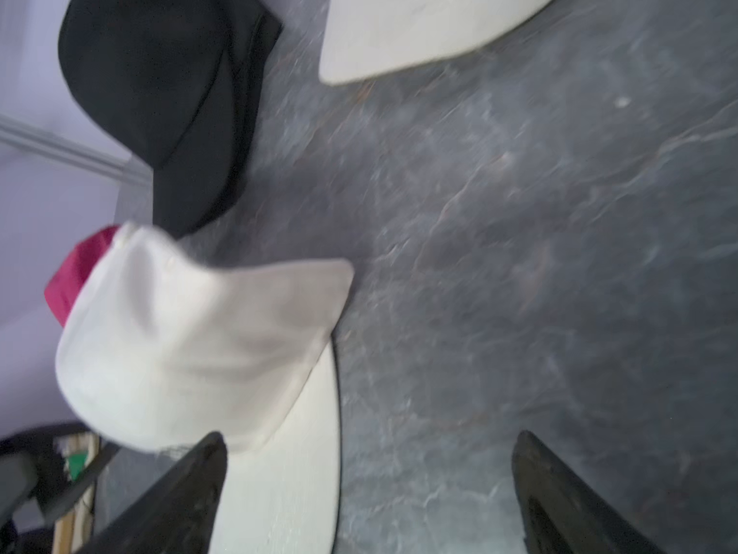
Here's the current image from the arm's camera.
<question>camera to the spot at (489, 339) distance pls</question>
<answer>12.5 centimeters</answer>
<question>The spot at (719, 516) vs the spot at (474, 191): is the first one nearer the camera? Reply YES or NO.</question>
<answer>YES</answer>
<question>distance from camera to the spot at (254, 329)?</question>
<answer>14.8 centimeters</answer>
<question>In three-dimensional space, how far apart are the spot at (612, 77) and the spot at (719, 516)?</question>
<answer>12.2 centimeters</answer>
